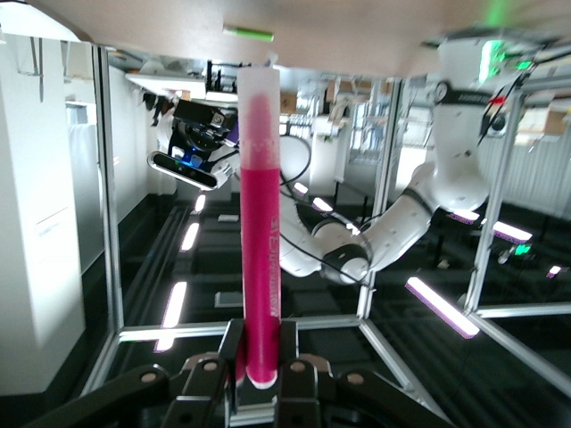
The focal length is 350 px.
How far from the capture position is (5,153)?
7.624 feet

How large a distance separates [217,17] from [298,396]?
87.1cm

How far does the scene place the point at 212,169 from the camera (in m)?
0.589

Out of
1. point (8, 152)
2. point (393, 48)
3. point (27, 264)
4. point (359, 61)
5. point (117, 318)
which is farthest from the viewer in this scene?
point (27, 264)

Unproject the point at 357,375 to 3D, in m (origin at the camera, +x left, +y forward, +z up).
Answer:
(-0.022, 0.110, -0.051)

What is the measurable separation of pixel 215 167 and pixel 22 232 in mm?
2621

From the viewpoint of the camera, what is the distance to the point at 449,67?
803 millimetres

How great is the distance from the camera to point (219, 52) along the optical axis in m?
1.177

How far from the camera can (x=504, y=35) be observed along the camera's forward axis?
0.728 m

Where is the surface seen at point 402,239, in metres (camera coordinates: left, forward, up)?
(-0.275, 0.825, -0.058)

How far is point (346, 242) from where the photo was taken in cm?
77.9

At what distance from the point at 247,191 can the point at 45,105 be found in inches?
128.90

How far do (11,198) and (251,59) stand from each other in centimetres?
219.1

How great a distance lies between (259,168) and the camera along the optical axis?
0.131 metres

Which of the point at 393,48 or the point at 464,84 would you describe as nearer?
the point at 464,84

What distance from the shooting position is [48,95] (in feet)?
8.879

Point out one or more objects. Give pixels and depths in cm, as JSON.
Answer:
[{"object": "green pen", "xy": [248, 33], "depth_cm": 87.3}, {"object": "magenta pen", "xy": [260, 223], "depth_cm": 13.4}]

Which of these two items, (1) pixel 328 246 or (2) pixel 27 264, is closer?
(1) pixel 328 246
